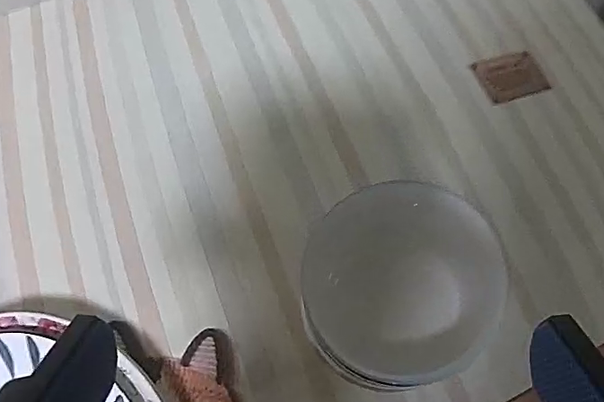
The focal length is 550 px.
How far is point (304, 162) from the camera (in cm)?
42.4
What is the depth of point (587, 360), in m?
0.09
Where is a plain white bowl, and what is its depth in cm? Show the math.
Pixel: (404, 265)
Opposite edges: (303, 302), (505, 263)
Size in pixels = √((505 − 303)² + (302 − 263)²) = 206 px
Physical size ≈ 11.4 cm
Distance = focal length × physical size ÷ size in pixels = 550 × 11.4 ÷ 206 = 30.4 cm
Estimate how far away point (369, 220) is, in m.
0.31
